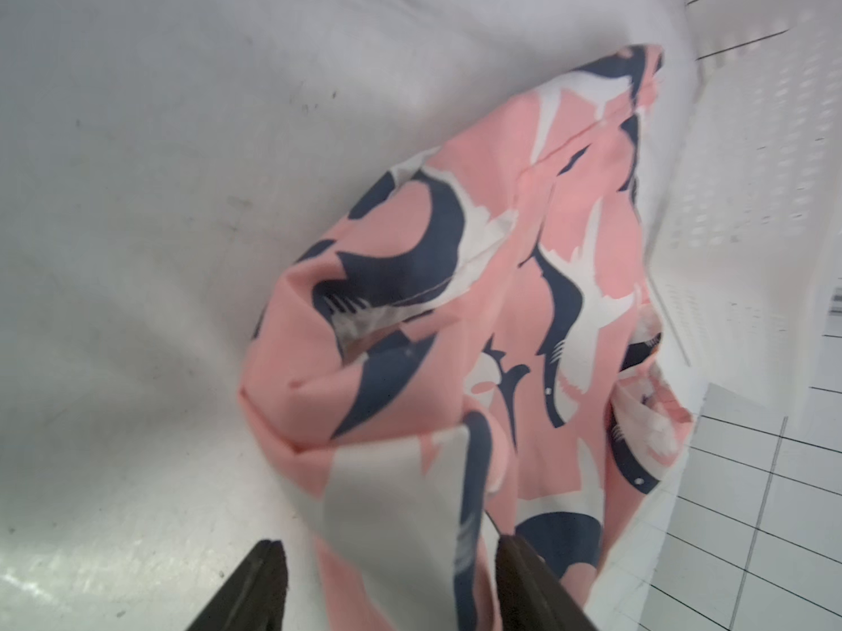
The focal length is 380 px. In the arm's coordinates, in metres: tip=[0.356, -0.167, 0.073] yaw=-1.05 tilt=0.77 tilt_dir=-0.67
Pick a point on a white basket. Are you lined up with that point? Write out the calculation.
White basket: at (749, 244)
Going straight down, the gripper lands at: (266, 460)
Error right in the picture ≈ 0.320 m
Error up in the picture ≈ 0.071 m
Picture right, in the arm's axes = (cos(yaw), sin(yaw)) = (cos(-1.05), sin(-1.05)) = (0.498, -0.867)
Picture up, in the arm's axes = (-sin(yaw), cos(yaw)) = (0.867, 0.498)
Move = error right · picture right + error up · picture up = 0.320 · (0.498, -0.867) + 0.071 · (0.867, 0.498) = (0.221, -0.242) m
New position = tip + move = (0.356, -0.167) + (0.221, -0.242) = (0.577, -0.409) m
Length of the move = √(0.221² + (-0.242)²) = 0.328 m
Lined up (within 0.02 m)? 0.328 ≥ 0.02, so no
